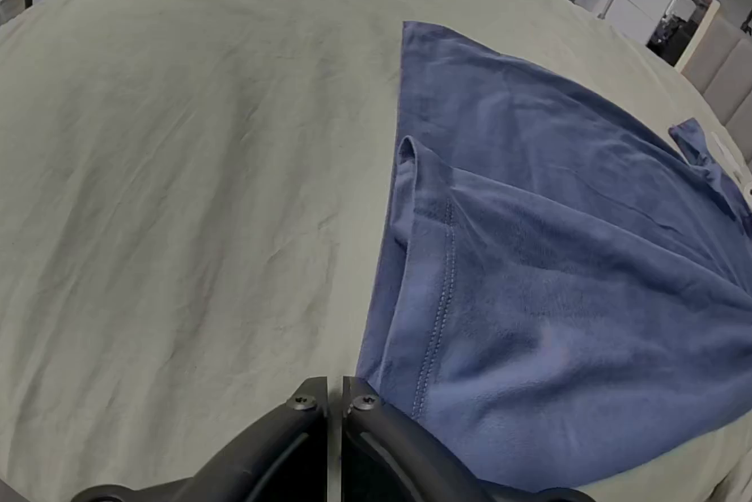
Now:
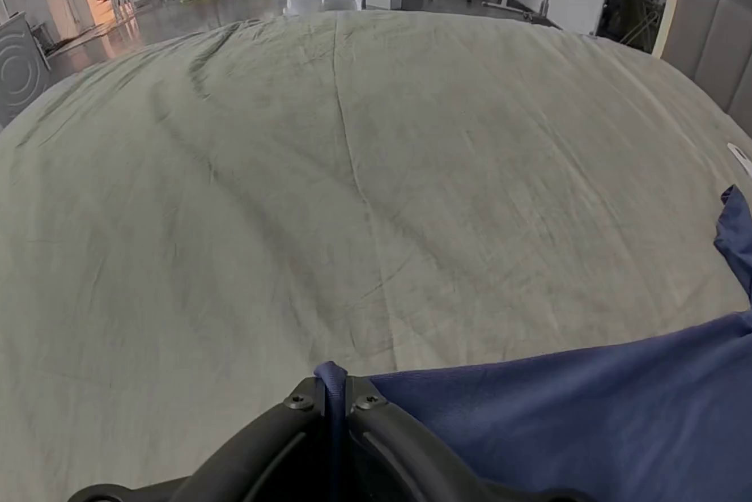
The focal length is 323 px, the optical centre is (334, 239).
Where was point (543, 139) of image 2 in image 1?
[550, 34]
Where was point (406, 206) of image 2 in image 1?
[465, 15]
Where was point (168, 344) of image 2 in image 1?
[334, 12]
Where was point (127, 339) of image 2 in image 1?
[303, 8]
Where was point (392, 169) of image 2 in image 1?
[458, 5]
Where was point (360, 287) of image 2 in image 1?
[441, 24]
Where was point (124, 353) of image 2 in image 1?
[301, 11]
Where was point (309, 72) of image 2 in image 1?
out of view
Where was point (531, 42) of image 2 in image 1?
[564, 8]
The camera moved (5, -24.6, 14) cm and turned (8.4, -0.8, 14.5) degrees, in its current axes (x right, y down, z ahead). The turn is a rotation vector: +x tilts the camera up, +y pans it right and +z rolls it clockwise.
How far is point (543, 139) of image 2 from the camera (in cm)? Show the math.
Same point in image 1: (550, 34)
Lens distortion: too large to triangulate
Estimated depth ≈ 27.7 cm
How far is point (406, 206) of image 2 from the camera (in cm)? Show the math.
Same point in image 1: (465, 15)
Lens distortion: too large to triangulate
Estimated depth ≈ 22.7 cm
